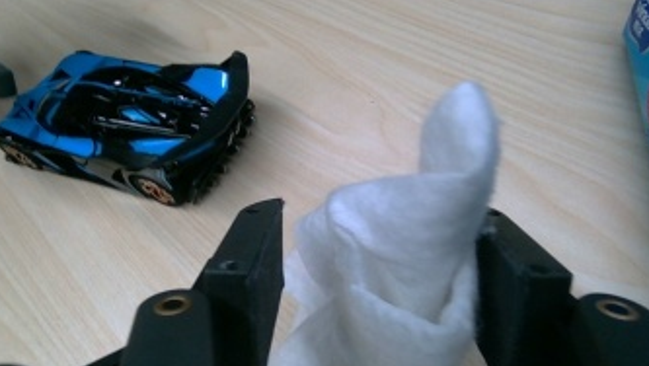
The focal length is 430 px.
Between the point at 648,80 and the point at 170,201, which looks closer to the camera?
the point at 648,80

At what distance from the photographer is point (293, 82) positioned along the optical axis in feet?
0.73

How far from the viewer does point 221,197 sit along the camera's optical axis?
0.19 metres

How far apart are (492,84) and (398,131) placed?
0.05m

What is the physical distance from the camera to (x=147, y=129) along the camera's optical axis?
0.599 feet

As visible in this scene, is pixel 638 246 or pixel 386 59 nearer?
pixel 638 246

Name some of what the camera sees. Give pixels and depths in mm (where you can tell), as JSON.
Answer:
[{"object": "car", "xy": [121, 125], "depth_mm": 187}, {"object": "crumpled white wipe", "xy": [400, 259]}]

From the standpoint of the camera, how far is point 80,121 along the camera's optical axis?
0.20 m

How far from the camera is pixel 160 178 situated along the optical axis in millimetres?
169

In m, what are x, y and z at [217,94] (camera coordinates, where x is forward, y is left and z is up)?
(0.184, 0.046, 0.038)

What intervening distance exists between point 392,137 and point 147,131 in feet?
0.35

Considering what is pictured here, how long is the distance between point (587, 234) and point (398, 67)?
0.381 feet

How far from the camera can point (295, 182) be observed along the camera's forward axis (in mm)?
184

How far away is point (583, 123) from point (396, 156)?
7.7 cm

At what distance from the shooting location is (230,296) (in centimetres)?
7.0

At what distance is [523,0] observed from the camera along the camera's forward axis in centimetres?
22.7

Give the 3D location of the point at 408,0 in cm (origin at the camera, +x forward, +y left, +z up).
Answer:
(24.7, -4.8, 10.4)

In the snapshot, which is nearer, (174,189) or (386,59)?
(174,189)
